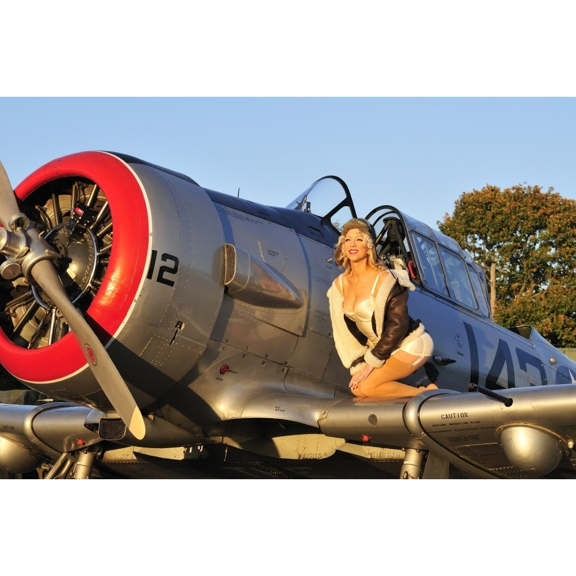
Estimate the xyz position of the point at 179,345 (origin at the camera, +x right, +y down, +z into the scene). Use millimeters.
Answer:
(-827, 437, 5961)

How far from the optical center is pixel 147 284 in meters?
5.67

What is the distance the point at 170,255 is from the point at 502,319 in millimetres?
28339

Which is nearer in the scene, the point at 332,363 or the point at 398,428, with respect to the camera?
the point at 398,428

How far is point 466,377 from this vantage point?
805cm

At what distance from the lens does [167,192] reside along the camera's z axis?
607 cm

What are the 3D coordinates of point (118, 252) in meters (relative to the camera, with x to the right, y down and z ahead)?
(-1.23, -0.26, 5.68)

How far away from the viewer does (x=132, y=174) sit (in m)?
5.95

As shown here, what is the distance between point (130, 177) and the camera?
593 cm

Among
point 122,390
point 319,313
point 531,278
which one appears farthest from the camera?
point 531,278

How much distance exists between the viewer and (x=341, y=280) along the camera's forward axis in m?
6.27

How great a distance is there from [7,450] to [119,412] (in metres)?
3.24

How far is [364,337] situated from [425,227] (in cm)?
247

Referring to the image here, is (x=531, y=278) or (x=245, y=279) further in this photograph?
(x=531, y=278)

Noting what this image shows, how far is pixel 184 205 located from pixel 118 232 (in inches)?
24.2

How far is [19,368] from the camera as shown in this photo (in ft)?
19.7

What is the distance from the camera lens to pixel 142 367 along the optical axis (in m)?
5.89

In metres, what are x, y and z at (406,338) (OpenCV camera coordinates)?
(0.94, 0.40, 6.20)

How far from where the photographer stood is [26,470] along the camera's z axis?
829cm

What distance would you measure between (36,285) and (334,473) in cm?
322

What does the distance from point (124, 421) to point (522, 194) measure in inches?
1296

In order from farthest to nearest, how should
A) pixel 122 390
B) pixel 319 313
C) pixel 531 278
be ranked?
pixel 531 278, pixel 319 313, pixel 122 390
